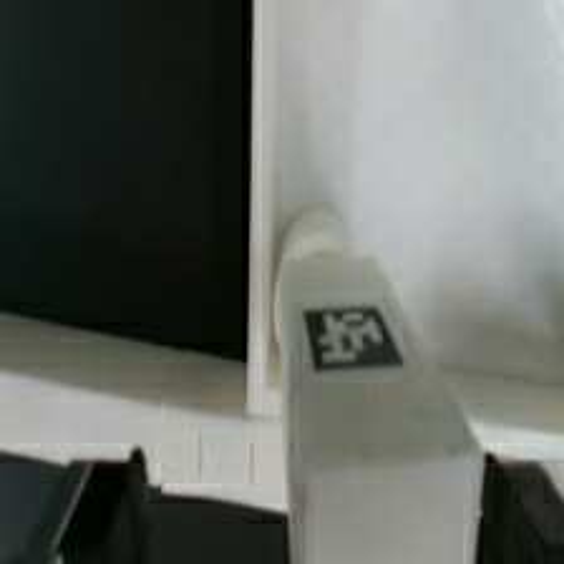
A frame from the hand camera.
### What's the camera's distance to the point at (76, 378) in centimetres?
16.2 centimetres

### Which lies at a shorter distance from the camera: the point at (44, 51) or the point at (404, 336)?
the point at (404, 336)

### Range to the point at (280, 414) in centimetres?
15.2 centimetres

### How far is the point at (363, 207) from where the picture was taken in centimetres?
16.4 centimetres

